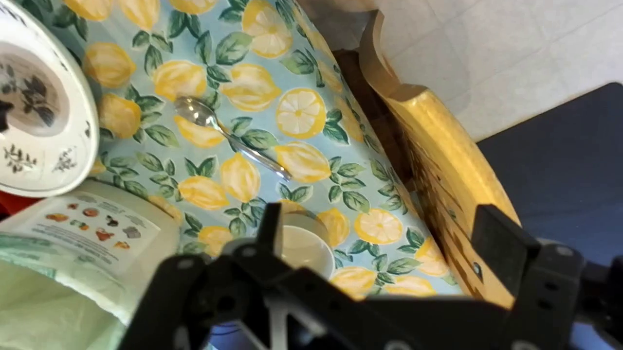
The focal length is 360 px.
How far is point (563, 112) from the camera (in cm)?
119.7
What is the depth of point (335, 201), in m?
0.59
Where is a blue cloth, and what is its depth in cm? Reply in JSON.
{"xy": [194, 160], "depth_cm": 59.3}
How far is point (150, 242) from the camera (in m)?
0.59
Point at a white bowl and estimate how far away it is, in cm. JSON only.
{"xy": [80, 111], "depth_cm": 57.6}
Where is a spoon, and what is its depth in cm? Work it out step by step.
Position in the image: (242, 148)
Edge pixels: (176, 98), (289, 173)
Span in pixels = √((289 - 176)² + (173 - 98)²) = 136 px
Actual span ≈ 20.6 cm
Distance from the camera = focal length × actual span / span in pixels = 360 × 20.6 / 136 = 54.5 cm
